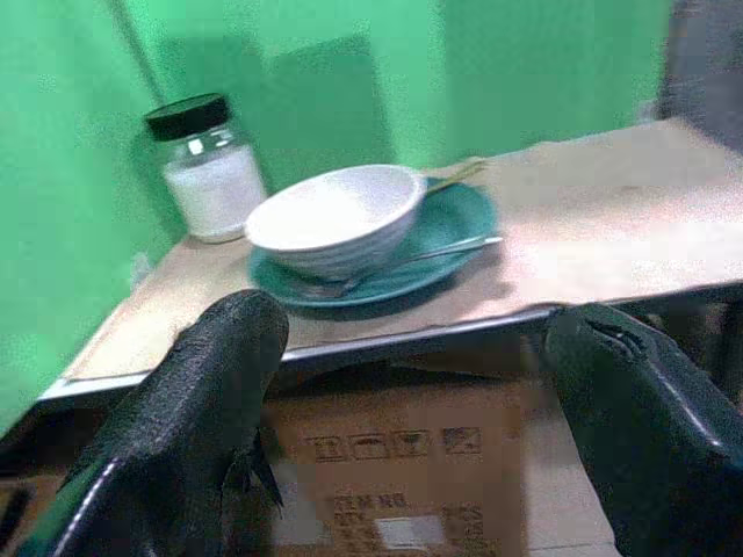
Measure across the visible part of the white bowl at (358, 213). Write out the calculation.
Actual size: about 14.1 cm
Endpoints: (268, 253), (425, 185)
Size in the image = sqrt((425 - 268)^2 + (253 - 185)^2) = 171 px
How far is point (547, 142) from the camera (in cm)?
58.6
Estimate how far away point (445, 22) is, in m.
0.522
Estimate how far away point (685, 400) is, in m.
0.064
